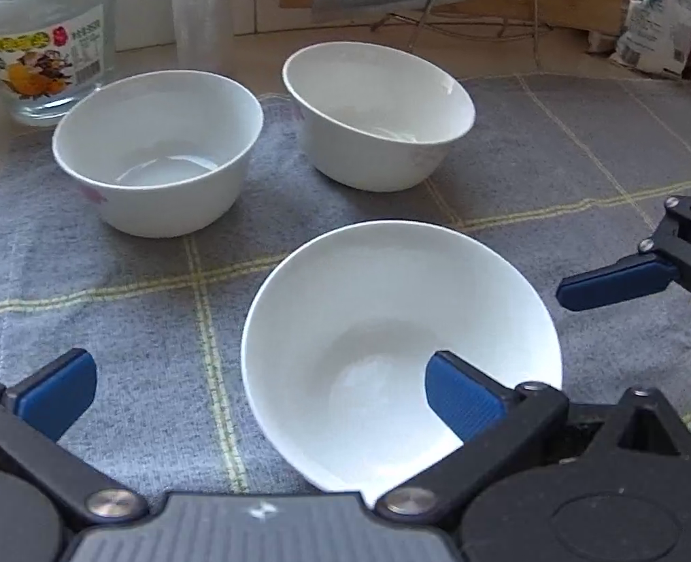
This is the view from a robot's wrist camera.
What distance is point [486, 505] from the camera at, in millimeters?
about 58 mm
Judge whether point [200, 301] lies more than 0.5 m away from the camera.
no
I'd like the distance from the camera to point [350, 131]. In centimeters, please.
about 23.1 cm
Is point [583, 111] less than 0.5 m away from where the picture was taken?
yes
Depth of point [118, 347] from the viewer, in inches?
about 8.0 in
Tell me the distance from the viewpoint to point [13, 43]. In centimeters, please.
about 24.4 cm
